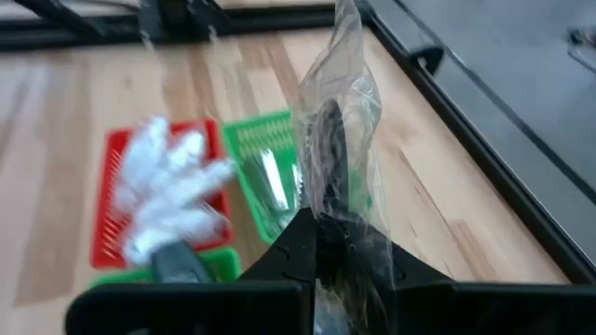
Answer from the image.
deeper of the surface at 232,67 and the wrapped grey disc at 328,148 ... The surface at 232,67
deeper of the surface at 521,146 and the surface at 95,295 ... The surface at 521,146
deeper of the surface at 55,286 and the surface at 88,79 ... The surface at 88,79
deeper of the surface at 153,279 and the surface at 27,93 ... The surface at 27,93
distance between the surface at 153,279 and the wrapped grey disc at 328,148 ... 196 millimetres
